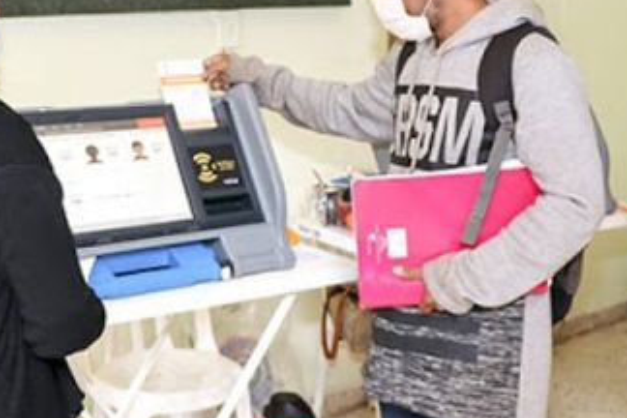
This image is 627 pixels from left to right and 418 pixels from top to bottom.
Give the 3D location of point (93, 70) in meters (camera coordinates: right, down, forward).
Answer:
(-0.56, -0.35, 2.72)

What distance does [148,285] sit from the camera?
69.8 inches

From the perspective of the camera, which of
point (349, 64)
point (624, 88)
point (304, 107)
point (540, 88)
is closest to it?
point (540, 88)

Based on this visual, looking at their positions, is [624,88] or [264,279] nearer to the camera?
[264,279]

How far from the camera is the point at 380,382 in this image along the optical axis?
6.27ft

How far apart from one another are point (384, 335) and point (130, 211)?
498 millimetres

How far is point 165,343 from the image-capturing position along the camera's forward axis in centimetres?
271

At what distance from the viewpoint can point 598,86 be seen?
4084 millimetres

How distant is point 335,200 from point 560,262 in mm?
990

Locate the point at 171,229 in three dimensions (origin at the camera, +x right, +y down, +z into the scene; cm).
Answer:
(-25, 3, 185)

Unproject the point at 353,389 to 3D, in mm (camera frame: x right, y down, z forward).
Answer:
(128, 583, 3442)

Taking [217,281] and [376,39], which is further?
[376,39]

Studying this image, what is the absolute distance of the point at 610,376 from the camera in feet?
12.4

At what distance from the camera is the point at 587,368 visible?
12.6 ft

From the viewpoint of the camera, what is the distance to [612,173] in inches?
166

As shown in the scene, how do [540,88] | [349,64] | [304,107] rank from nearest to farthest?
[540,88] < [304,107] < [349,64]

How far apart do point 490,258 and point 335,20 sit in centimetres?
162

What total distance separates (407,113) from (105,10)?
1069 millimetres

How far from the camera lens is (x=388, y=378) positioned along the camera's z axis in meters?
1.90

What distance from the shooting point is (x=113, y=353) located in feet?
9.41

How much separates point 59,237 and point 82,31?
1.51 metres

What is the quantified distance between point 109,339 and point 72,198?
1132 mm

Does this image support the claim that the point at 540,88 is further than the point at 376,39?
No
